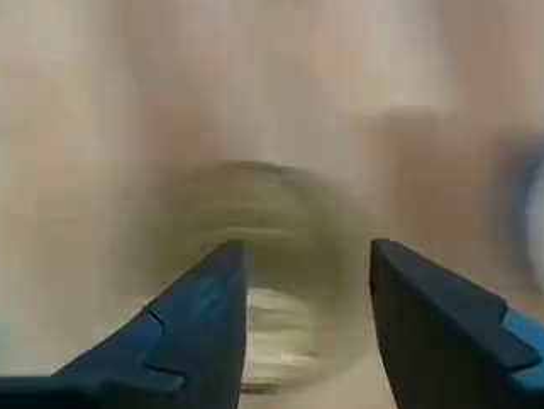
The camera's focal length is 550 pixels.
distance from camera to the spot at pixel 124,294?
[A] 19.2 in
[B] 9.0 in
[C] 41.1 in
B

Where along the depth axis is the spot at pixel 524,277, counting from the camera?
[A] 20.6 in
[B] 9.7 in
B

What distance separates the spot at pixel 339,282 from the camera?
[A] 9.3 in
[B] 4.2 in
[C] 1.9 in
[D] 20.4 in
A

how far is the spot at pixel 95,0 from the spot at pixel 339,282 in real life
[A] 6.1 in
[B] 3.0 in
A

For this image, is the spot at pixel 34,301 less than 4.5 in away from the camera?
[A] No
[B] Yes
A

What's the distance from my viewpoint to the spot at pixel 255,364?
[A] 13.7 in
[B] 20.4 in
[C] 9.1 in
C

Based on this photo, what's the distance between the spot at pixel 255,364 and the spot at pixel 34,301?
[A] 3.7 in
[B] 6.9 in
A

